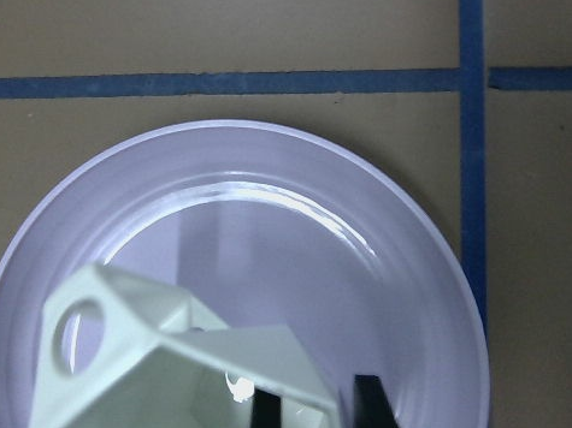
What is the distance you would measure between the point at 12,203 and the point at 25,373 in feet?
0.25

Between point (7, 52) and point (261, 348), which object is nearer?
point (261, 348)

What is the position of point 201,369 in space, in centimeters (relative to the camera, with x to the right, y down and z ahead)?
(-3.2, 5.9, 21.3)

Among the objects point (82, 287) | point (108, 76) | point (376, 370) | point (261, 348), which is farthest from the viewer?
point (108, 76)

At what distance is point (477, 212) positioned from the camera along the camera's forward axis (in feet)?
0.76

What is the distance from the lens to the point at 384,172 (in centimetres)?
23.5

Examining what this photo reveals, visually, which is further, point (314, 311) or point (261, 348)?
point (314, 311)

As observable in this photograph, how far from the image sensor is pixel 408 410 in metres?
0.22

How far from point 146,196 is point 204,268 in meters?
0.04

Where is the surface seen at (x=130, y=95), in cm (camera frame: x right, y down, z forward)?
(-7.0, -5.3, 24.8)

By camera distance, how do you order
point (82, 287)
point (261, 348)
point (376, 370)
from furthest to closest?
1. point (376, 370)
2. point (82, 287)
3. point (261, 348)

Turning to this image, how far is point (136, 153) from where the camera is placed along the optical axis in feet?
0.73

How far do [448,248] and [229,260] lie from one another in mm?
89

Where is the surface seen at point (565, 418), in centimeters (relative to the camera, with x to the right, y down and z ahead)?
(11.2, 8.2, 22.5)

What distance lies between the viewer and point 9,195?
0.25m

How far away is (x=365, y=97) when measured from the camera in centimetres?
23.7

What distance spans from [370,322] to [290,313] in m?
0.03

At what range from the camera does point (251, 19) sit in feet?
0.80

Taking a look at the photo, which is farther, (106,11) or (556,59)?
(106,11)

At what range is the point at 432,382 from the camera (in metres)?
0.22

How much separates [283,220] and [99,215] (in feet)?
0.25

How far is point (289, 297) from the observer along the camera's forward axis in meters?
0.23

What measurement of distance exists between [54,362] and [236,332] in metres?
0.07
